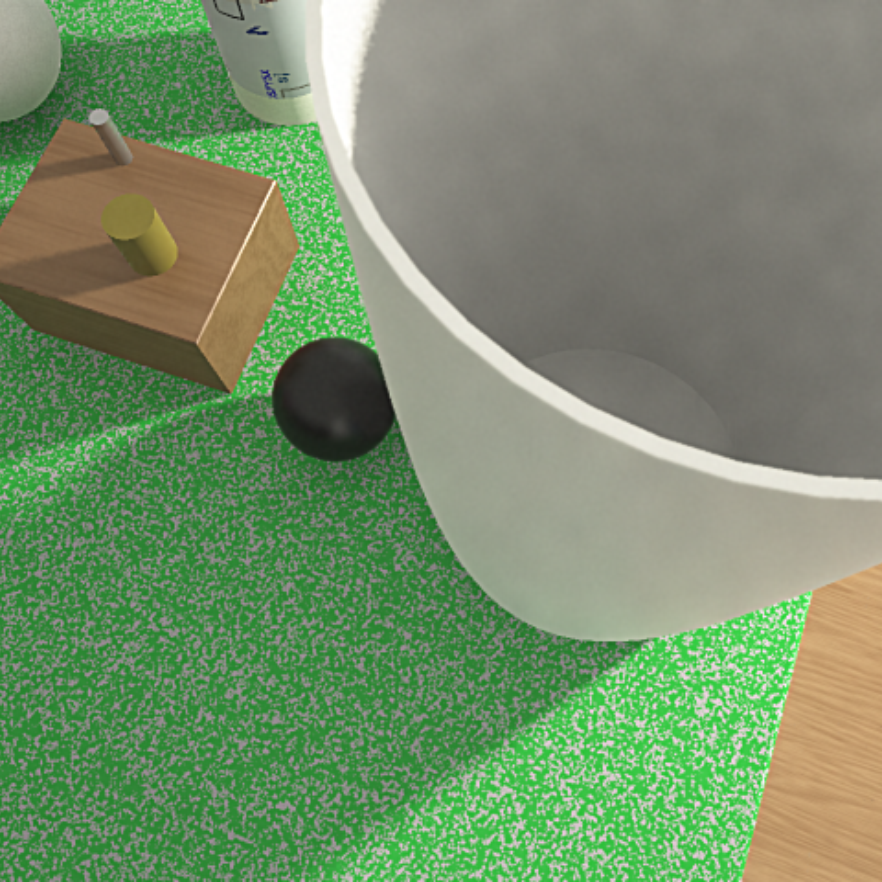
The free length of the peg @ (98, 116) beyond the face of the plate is 2.0 cm.
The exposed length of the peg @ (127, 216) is 2.1 cm.
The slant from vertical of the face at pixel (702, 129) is 2 deg.
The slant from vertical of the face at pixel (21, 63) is 11 deg.
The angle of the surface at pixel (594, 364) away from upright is 90 deg.
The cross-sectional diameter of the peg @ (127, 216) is 1.5 cm.
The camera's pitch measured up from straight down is 19 deg.
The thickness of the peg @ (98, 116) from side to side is 0.6 cm.
